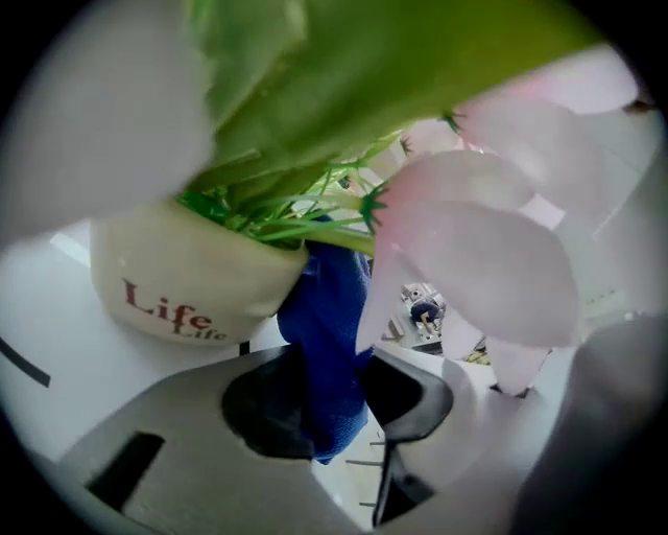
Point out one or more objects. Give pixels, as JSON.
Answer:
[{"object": "blue cloth", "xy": [329, 345]}, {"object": "cream flower pot", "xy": [188, 282]}]

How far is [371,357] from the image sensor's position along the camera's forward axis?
0.249 ft

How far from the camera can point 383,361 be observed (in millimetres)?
69

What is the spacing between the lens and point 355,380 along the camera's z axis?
7.9 centimetres
